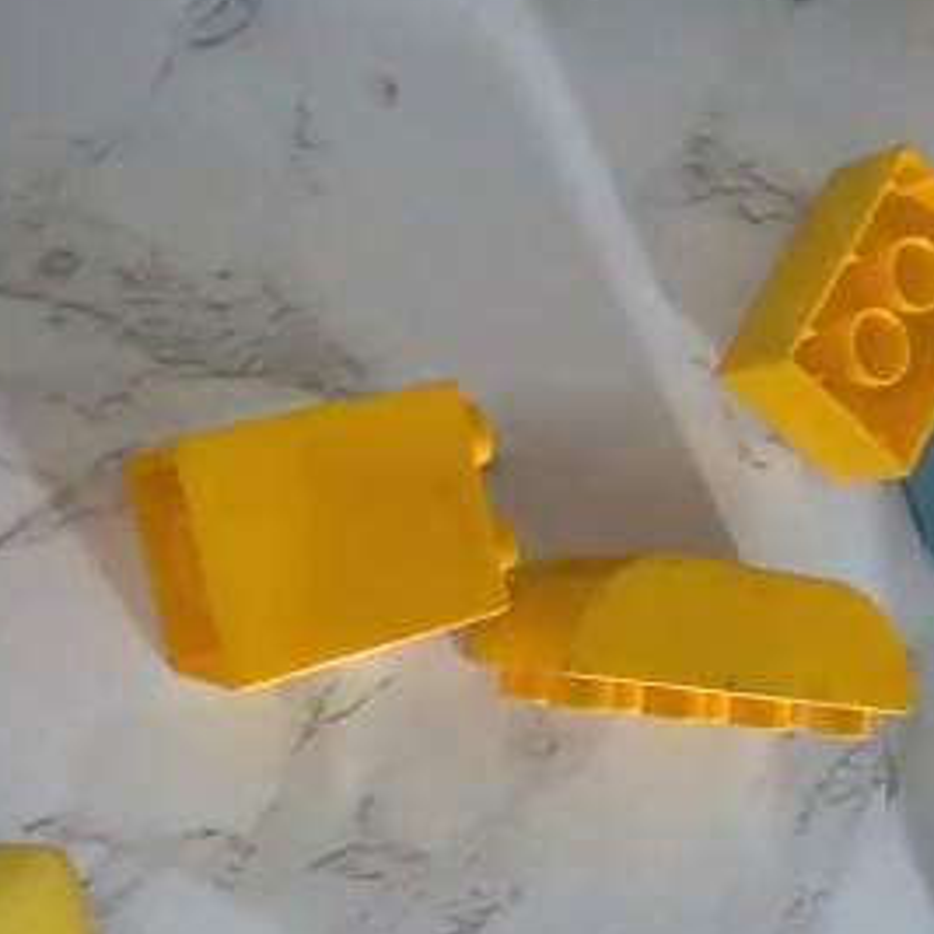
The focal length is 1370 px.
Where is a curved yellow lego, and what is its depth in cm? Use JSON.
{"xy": [694, 641], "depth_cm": 19.6}
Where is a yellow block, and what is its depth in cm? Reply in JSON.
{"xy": [320, 529], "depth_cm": 17.0}
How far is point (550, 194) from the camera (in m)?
0.224
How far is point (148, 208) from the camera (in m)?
0.192
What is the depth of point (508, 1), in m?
0.222
